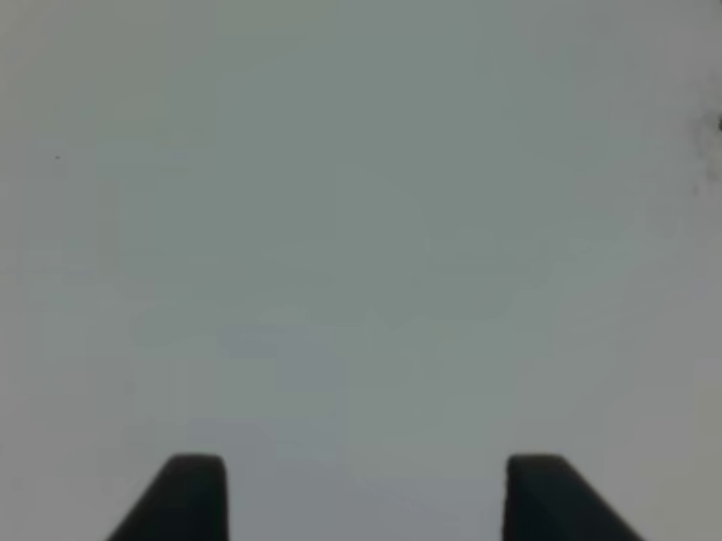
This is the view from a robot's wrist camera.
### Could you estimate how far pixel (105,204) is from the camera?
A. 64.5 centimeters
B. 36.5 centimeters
B. 36.5 centimeters

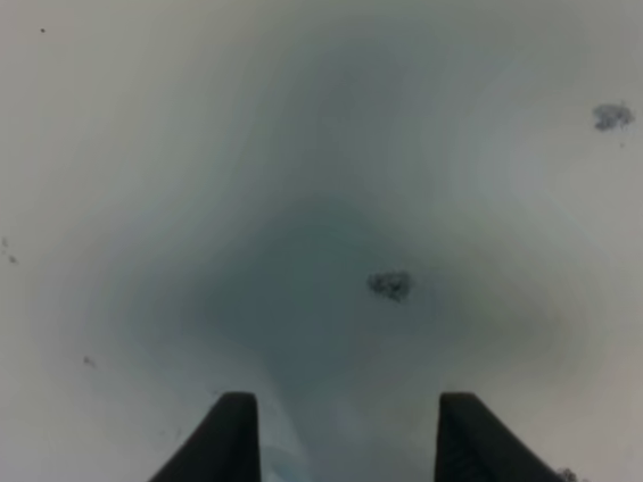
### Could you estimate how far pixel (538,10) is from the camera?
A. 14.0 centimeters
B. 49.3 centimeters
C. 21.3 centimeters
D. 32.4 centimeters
C. 21.3 centimeters

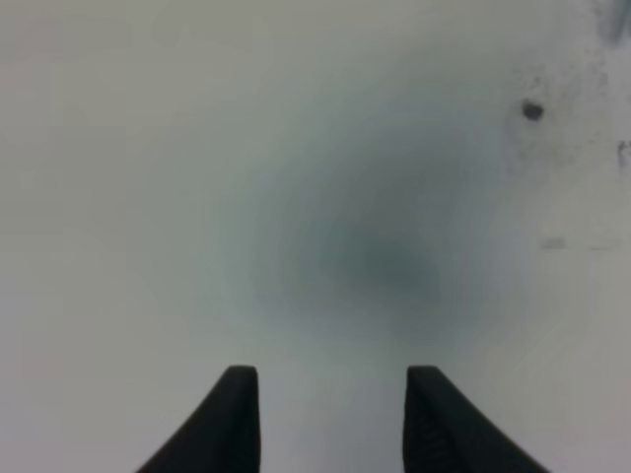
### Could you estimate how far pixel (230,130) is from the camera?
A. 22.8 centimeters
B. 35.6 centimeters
B. 35.6 centimeters

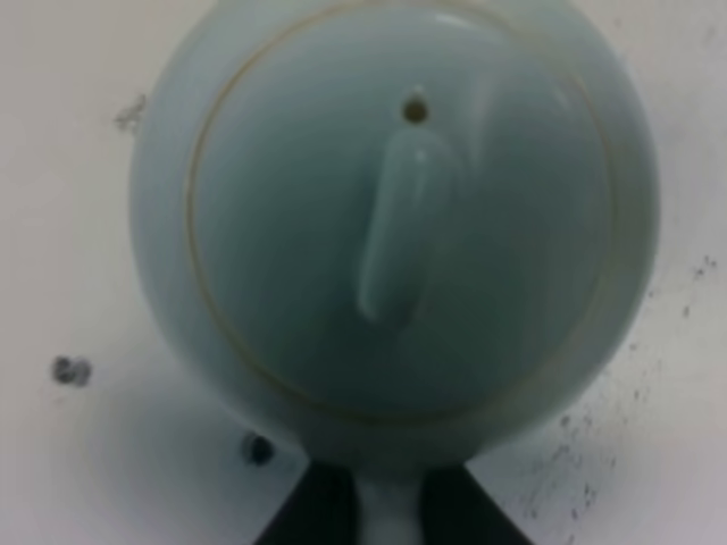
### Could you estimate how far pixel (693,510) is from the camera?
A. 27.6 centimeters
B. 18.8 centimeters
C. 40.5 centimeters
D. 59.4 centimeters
B. 18.8 centimeters

